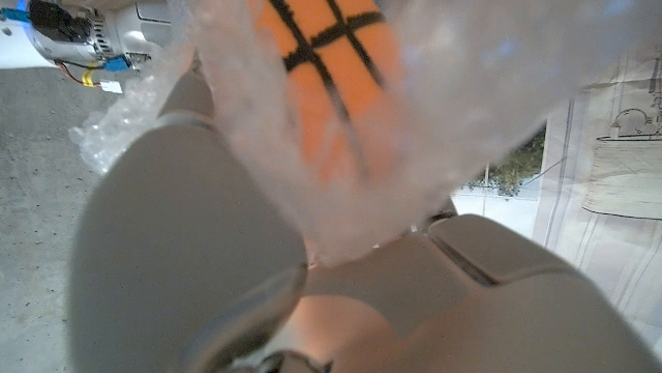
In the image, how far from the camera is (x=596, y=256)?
0.393m

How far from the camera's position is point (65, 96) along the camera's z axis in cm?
122.3

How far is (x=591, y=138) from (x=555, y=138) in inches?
1.51

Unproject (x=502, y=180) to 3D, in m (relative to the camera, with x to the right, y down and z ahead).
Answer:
(0.318, -0.019, 0.415)

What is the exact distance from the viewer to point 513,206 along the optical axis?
420 millimetres

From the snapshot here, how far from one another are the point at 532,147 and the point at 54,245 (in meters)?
2.180

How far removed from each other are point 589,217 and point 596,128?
0.128 metres

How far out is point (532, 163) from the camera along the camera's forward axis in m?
0.387

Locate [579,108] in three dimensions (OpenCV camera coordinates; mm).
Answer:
(387, -118, 351)

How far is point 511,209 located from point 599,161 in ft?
0.416

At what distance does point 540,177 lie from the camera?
38.5 centimetres

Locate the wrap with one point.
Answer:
[497, 93]

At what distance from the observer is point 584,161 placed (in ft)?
1.154

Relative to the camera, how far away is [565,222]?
393 mm

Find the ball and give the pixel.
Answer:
(331, 84)

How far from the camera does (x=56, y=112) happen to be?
123.1cm
